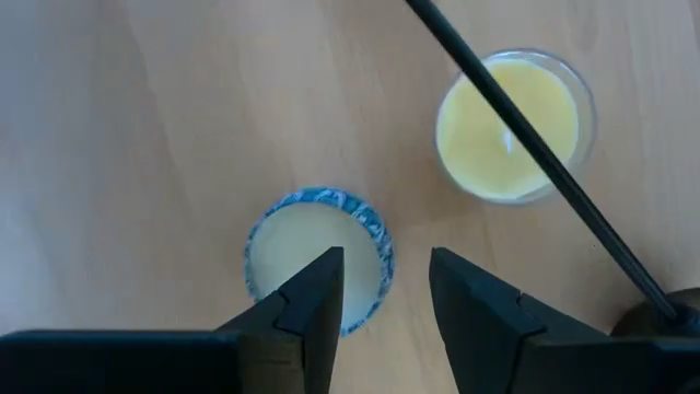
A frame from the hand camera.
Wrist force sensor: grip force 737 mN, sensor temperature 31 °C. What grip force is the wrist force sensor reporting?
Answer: The reported grip force is 737 mN.
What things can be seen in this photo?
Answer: There is a yellow candle in a clear glass, a round container with a blue patterned rim and pale filling, a thin black rod, and two dark gripper fingers over a wooden surface.
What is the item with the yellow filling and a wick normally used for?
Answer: It is normally burned to give soft light or a pleasant scent.
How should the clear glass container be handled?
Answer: Grip gently and keep it upright.
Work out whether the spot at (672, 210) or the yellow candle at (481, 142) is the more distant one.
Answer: spot at (672, 210)
